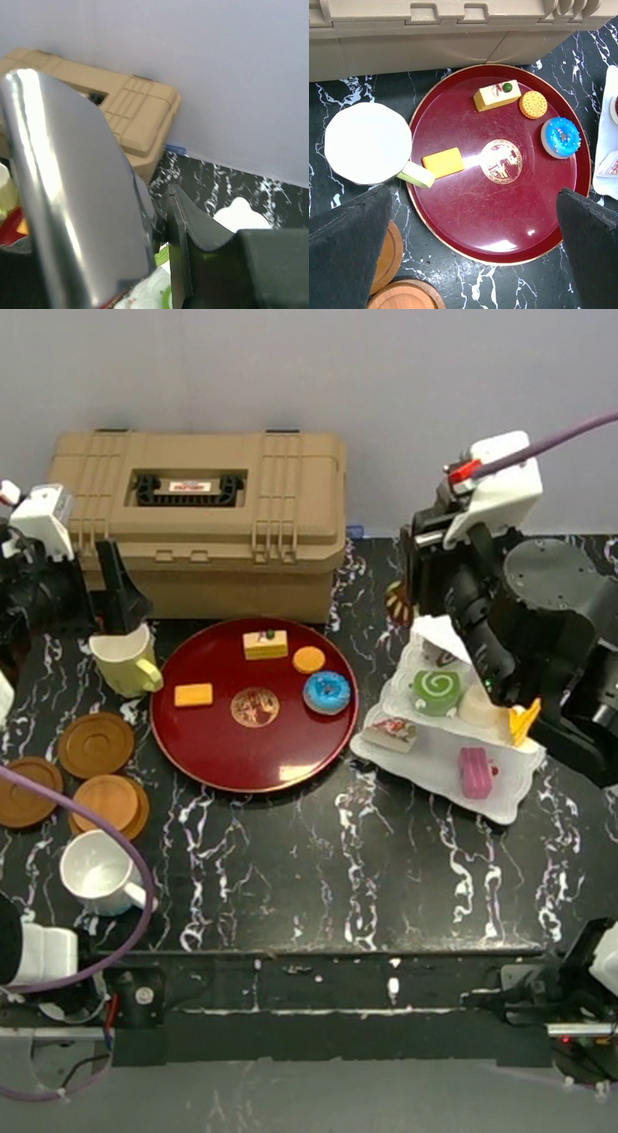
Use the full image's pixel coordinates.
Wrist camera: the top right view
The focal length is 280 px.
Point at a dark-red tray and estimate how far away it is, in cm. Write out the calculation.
Location: (493, 219)
Opposite edges: (494, 262), (504, 66)
Apparent span = sqrt((504 - 494)^2 + (262 - 66)^2) = 196 px
True span ≈ 30.0 cm
Distance from the camera = focal length * true span / apparent span = 280 * 30.0 / 196 = 42.9 cm
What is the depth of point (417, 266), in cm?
37.6
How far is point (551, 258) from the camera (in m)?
0.442
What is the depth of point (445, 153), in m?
0.399
